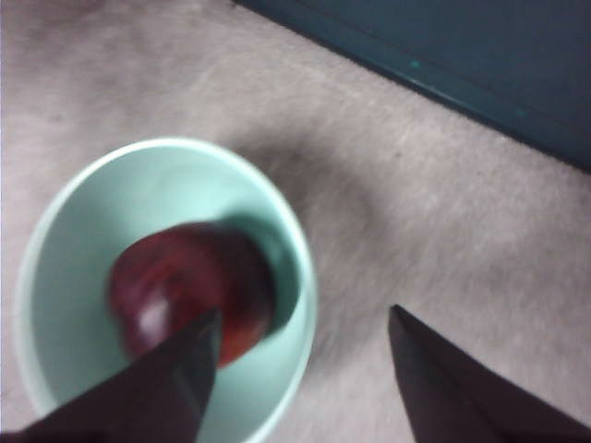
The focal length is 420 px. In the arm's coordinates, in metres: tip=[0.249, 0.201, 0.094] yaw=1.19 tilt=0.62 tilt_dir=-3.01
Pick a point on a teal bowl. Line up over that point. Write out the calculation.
Teal bowl: at (149, 186)
Going straight down, the gripper lands at: (316, 317)
Offset right in the image ≈ -0.072 m
Offset up in the image ≈ 0.049 m
Image right, in the arm's axes = (cos(yaw), sin(yaw)) = (cos(1.19), sin(1.19)) = (0.372, 0.928)
Image up, in the arm's axes = (-sin(yaw), cos(yaw)) = (-0.928, 0.372)
Move = offset right × image right + offset up × image up = -0.072 × (0.372, 0.928) + 0.049 × (-0.928, 0.372) = (-0.072, -0.049) m
Goal = tip + move = (0.249, 0.201) + (-0.072, -0.049) = (0.177, 0.152) m
Length of the move = √((-0.072)² + (-0.049)²) = 0.087 m
Already lined up (within 0.02 m)? 0.087 ≥ 0.02, so no
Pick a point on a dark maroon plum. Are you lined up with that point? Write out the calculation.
Dark maroon plum: at (187, 269)
Going straight down, the gripper lands at: (316, 317)
Offset right in the image ≈ -0.048 m
Offset up in the image ≈ 0.015 m
Image right, in the arm's axes = (cos(yaw), sin(yaw)) = (cos(1.19), sin(1.19)) = (0.372, 0.928)
Image up, in the arm's axes = (-sin(yaw), cos(yaw)) = (-0.928, 0.372)
Move = offset right × image right + offset up × image up = -0.048 × (0.372, 0.928) + 0.015 × (-0.928, 0.372) = (-0.032, -0.039) m
Goal = tip + move = (0.249, 0.201) + (-0.032, -0.039) = (0.217, 0.162) m
Length of the move = √((-0.032)² + (-0.039)²) = 0.050 m
Lined up (within 0.02 m)? 0.050 ≥ 0.02, so no
